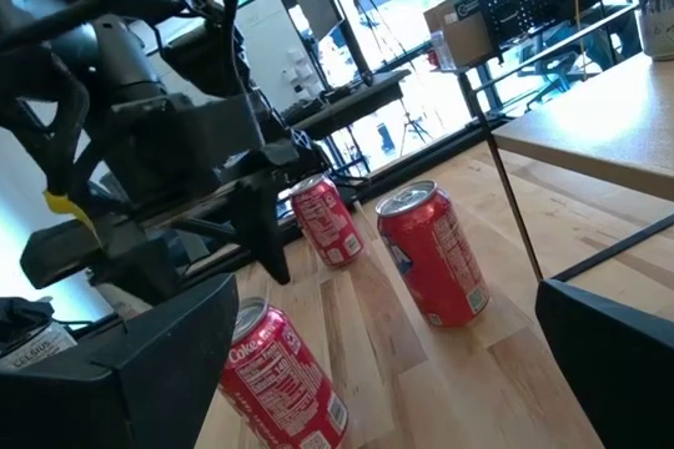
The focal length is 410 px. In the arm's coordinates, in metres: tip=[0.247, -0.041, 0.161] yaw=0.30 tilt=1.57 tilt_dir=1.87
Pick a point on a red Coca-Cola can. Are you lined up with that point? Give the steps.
Red Coca-Cola can: pixel (421, 232)
Where the gripper would land if lowered vertically: below the picture
Gap right in the picture ≈ 0.007 m
Gap up in the picture ≈ 0.203 m
Picture right, in the arm's axes = (cos(yaw), sin(yaw)) = (cos(0.30), sin(0.30)) = (0.955, 0.296)
Picture up, in the arm's axes = (-sin(yaw), cos(yaw)) = (-0.296, 0.955)
Move = gap right × picture right + gap up × picture up = 0.007 × (0.955, 0.296) + 0.203 × (-0.296, 0.955) = (-0.053, 0.196) m
Target = tip + move = (0.247, -0.041) + (-0.053, 0.196) = (0.194, 0.155) m
Length of the move = √((-0.053)² + 0.196²) = 0.203 m
Lined up (within 0.02 m)? 0.203 ≥ 0.02, so no
